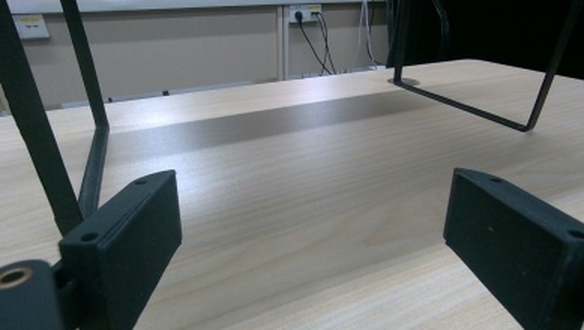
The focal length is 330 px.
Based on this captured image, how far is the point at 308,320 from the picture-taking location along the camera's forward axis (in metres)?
0.169

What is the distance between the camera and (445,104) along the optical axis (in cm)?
48.8

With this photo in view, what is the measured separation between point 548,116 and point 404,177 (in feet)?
0.971

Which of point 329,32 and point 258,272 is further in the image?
point 329,32

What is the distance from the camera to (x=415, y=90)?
549 millimetres

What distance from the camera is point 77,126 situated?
412 millimetres

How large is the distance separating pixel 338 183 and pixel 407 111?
0.761 ft

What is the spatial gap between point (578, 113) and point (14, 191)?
2.214ft

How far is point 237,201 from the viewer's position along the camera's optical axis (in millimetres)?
262

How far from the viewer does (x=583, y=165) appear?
31.6cm

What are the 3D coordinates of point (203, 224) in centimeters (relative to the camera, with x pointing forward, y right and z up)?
(23.7, -6.4, -4.3)

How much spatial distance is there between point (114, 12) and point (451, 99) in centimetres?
109.8

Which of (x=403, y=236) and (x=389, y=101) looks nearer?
(x=403, y=236)

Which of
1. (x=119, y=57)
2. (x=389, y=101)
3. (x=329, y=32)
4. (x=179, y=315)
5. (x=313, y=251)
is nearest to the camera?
(x=179, y=315)

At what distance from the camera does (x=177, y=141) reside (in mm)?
363

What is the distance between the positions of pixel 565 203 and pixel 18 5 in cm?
137.0

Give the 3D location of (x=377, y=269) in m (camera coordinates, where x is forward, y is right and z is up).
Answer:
(0.201, 0.052, -0.064)

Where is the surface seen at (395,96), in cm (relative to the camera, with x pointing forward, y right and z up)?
(52.8, 16.7, 11.1)

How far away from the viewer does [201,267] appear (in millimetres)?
200

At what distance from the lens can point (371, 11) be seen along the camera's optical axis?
1.500 meters

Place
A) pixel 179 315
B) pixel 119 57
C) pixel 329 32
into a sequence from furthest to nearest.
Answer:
pixel 329 32, pixel 119 57, pixel 179 315

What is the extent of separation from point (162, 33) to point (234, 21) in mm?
273

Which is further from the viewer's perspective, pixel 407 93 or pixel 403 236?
pixel 407 93
